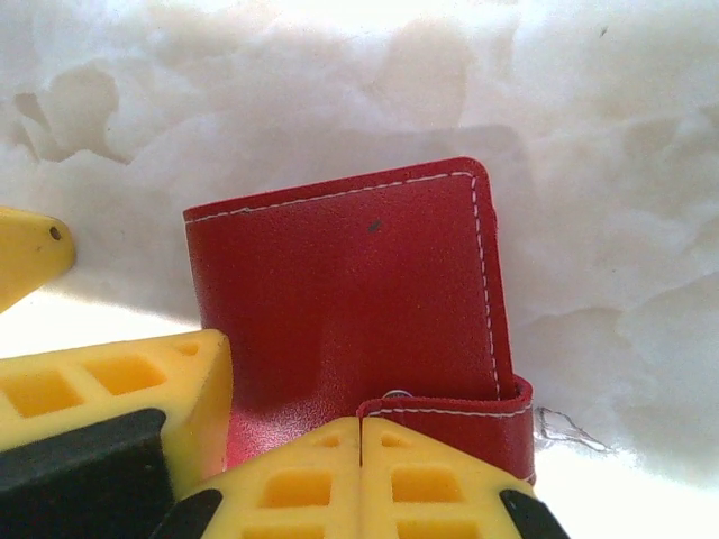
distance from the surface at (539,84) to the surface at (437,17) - 2.7 centimeters
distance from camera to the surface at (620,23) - 8.8 centimeters
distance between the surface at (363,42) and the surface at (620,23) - 5.4 centimeters
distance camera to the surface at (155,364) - 7.3 centimeters
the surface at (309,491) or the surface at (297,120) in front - the surface at (309,491)
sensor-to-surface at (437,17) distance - 9.8 centimeters
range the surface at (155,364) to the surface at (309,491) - 3.3 centimeters
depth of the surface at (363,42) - 10.3 centimeters
